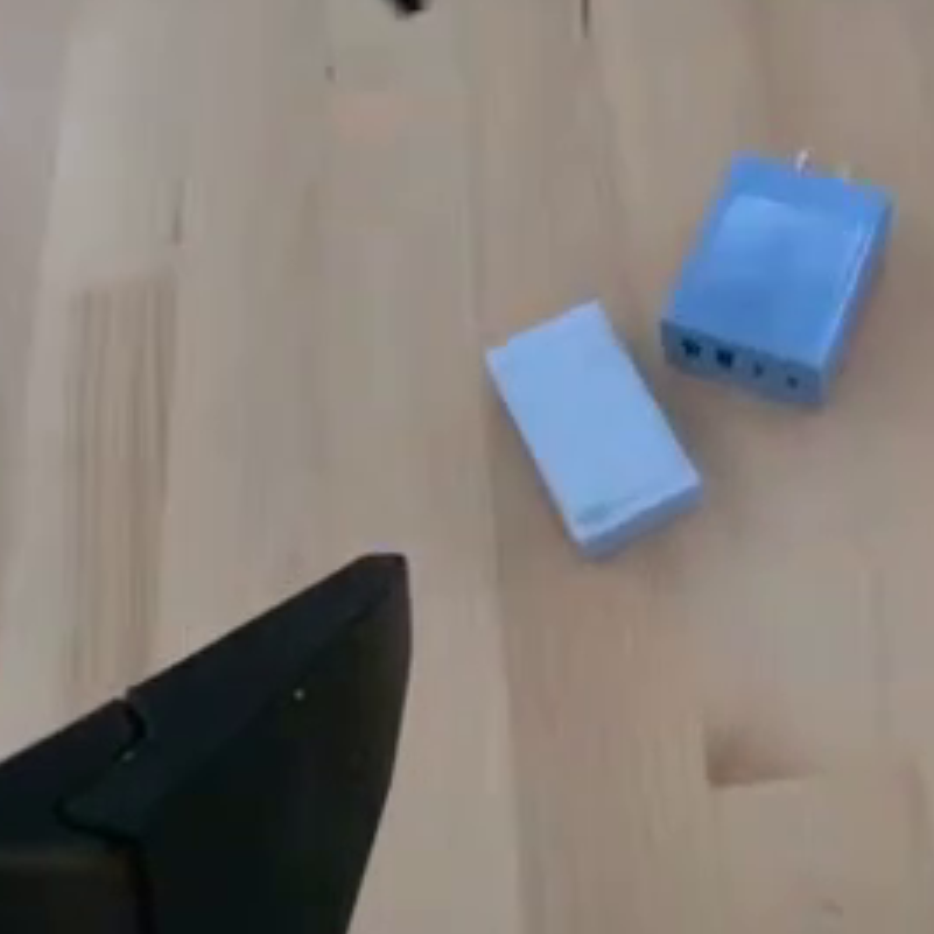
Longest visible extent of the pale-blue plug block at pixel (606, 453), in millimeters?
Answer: 64
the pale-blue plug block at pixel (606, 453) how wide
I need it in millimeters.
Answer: 34
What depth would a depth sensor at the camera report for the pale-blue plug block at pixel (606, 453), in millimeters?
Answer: 291
